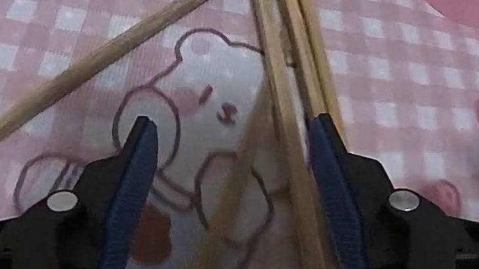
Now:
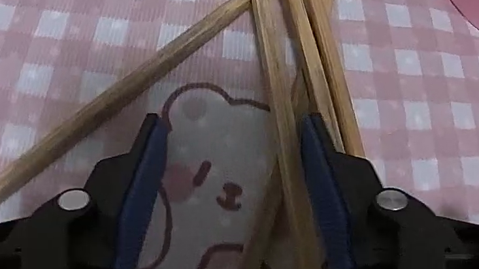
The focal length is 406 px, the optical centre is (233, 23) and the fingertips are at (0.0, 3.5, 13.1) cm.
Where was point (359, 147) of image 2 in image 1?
[332, 88]
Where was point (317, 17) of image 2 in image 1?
out of view
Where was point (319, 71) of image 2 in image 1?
[301, 27]
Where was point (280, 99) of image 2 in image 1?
[270, 44]
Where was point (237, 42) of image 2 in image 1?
out of view
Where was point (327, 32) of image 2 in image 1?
out of view
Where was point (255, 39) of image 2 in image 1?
out of view
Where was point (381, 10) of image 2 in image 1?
out of view
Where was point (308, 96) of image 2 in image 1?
[292, 44]
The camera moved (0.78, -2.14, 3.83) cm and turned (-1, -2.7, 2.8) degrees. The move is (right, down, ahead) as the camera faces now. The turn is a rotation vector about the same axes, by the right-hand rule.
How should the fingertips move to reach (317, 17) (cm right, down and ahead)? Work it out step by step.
Match in image 1: out of view, so can't triangulate
Depth by eye ≈ 15.4 cm
Right of the camera = (x - centre x) * depth / focal length = (317 - 233) * 15.4 / 406 = 3.2 cm
Down from the camera = (y - centre y) * depth / focal length = (17 - 23) * 15.4 / 406 = -0.2 cm
From the fingertips = (right, down, depth) - fingertips = (3.2, -0.2, 15.4) - (0.0, 3.5, 13.1) = (3.2, -3.7, 2.3) cm
Between the fingers? no
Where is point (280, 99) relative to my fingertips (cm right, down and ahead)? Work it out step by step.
Match in image 1: (270, 44)
Lens distortion: small
Without the rotation = (270, 44) rotated by (1, 2.7, -2.8) degrees = (290, 35)
Disparity in y = 35 - 99 = -64 px
Pixels from centre = 35 - 23 = 12 px
Depth = (focal length * move down - pixels from centre * move ahead) / disparity = (406 * (-2.14) - 12 * 3.83) / (-64) = (-868.84 - 45.96) / (-64) = -914.8 / (-64) = 14.3 cm
Right of the camera = (x - centre x) * depth / focal length = (280 - 233) * 14.3 / 406 = 1.7 cm
Down from the camera = (y - centre y) * depth / focal length = (99 - 23) * 14.3 / 406 = 2.7 cm
From the fingertips = (right, down, depth) - fingertips = (1.7, 2.7, 14.3) - (0.0, 3.5, 13.1) = (1.7, -0.8, 1.2) cm
Between the fingers? maybe
